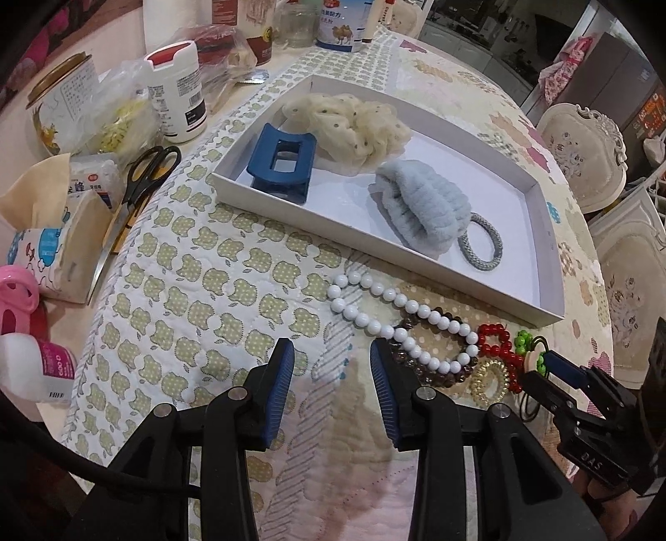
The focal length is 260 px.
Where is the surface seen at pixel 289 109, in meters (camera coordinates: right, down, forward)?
(-0.041, -0.162, 0.203)

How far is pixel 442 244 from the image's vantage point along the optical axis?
172 millimetres

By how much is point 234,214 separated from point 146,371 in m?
0.13

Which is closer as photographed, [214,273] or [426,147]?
[214,273]

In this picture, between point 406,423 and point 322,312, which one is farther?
point 322,312

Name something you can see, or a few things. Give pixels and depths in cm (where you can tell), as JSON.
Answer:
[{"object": "white bottle", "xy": [177, 91], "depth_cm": 15.4}, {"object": "cream scrunchie", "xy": [354, 125], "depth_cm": 20.3}, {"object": "gold coil tie", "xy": [491, 378]}, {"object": "light blue scrunchie", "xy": [424, 208], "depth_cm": 17.1}, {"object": "tissue pack", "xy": [45, 245]}, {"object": "white tray", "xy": [541, 312], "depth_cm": 17.1}]

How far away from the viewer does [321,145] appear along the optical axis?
0.20 m

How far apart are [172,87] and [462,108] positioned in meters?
0.46

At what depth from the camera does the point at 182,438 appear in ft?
0.20

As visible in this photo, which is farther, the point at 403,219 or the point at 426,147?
the point at 426,147

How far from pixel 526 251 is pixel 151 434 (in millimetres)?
342

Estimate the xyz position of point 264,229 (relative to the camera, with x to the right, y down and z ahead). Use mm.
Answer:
(-51, -38, 185)

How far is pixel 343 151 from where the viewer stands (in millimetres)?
205

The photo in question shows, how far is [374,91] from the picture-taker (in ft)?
0.80

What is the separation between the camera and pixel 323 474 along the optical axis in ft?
0.42

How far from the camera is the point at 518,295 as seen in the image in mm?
207

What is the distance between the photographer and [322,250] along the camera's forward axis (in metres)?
0.19

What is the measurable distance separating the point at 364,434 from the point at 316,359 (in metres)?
0.06
